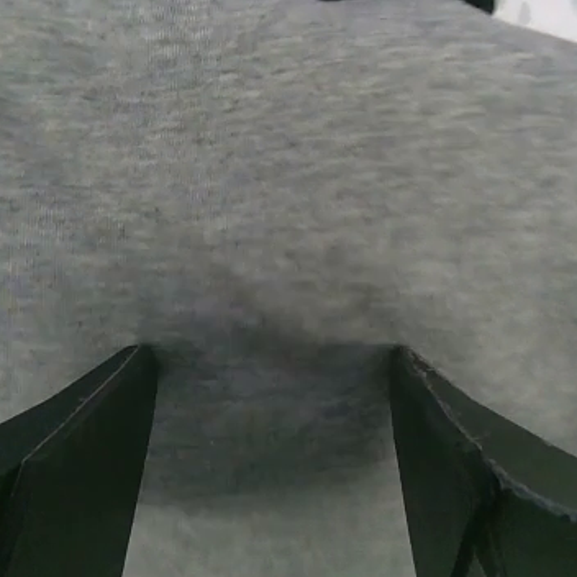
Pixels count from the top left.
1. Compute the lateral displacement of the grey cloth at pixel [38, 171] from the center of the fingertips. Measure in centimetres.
left by 4.9
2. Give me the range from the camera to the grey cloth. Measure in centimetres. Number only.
13.7
